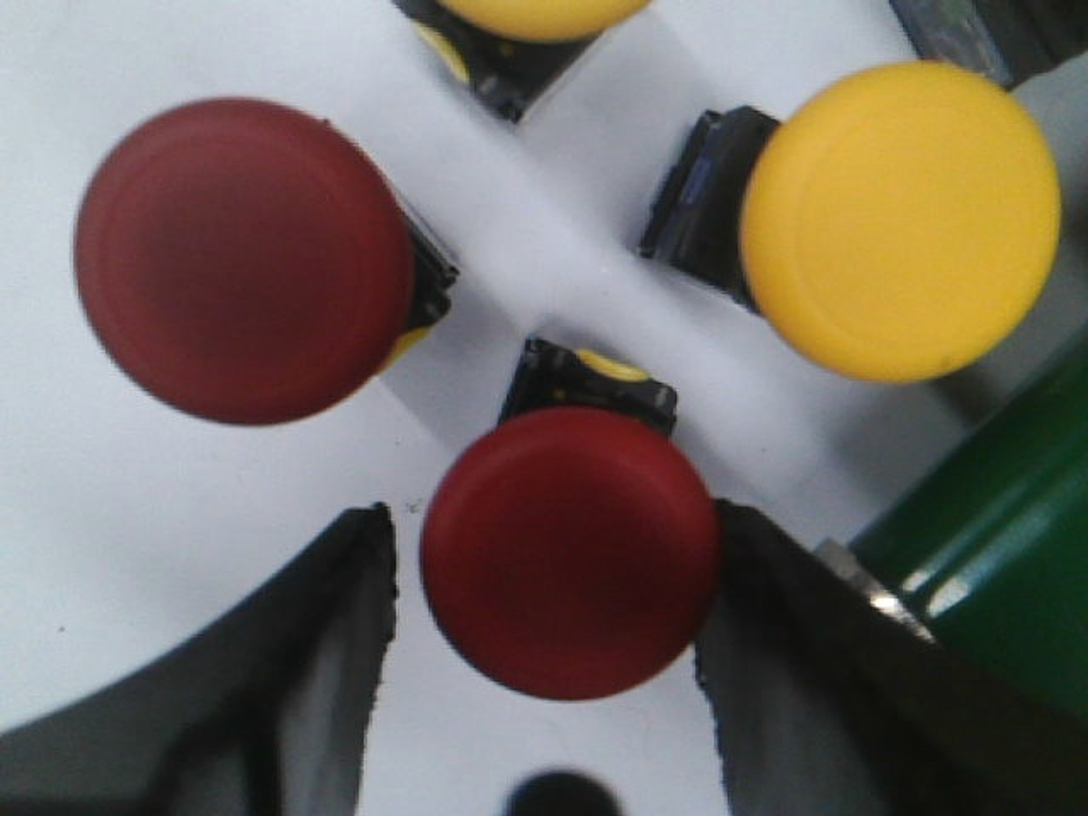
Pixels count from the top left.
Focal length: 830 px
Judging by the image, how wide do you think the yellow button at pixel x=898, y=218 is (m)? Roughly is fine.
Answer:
It measures about 0.04 metres.
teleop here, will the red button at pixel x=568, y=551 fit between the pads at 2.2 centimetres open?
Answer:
No
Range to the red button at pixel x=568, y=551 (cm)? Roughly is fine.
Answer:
Approximately 10 centimetres.
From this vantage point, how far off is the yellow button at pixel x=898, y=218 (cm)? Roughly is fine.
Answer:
The yellow button at pixel x=898, y=218 sits about 10 centimetres away.
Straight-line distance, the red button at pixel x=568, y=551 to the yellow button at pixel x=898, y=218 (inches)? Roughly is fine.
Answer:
Just about 2 inches.
